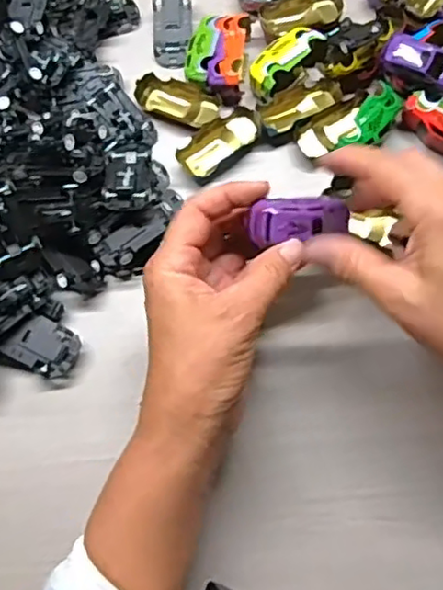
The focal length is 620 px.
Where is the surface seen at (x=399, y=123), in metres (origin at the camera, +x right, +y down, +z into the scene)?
(0.131, -0.126, 0.442)

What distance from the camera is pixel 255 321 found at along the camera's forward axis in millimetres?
315

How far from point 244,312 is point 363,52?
22.8 centimetres

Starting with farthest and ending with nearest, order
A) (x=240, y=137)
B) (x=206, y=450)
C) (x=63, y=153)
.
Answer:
1. (x=240, y=137)
2. (x=63, y=153)
3. (x=206, y=450)

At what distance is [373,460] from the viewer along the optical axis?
1.302 feet

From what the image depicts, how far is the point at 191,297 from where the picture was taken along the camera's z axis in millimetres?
322

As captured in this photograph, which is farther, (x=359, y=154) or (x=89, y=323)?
(x=89, y=323)

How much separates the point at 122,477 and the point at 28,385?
0.381 feet

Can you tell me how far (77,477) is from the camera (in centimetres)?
40.0

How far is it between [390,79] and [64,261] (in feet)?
0.864

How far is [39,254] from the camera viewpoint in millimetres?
393

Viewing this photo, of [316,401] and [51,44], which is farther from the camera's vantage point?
[51,44]

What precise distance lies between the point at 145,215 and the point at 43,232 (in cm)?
6.6

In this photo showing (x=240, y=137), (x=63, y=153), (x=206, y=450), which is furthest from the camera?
(x=240, y=137)

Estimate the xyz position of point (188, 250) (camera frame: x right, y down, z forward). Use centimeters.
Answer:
(-1.7, -2.5, 33.5)

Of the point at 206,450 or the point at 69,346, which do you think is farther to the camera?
the point at 69,346

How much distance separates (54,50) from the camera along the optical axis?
1.450 feet

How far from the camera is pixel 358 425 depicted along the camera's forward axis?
401 millimetres

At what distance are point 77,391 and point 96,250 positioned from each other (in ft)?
0.287

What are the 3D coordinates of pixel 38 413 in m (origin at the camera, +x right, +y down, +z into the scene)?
(-0.112, 0.069, 0.400)

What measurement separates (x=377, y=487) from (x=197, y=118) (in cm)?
27.0

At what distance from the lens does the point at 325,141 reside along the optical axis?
1.431 ft

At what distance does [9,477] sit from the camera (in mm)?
398
